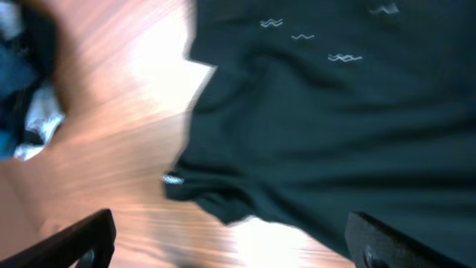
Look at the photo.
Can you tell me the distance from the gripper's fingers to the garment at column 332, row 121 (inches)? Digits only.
6.9

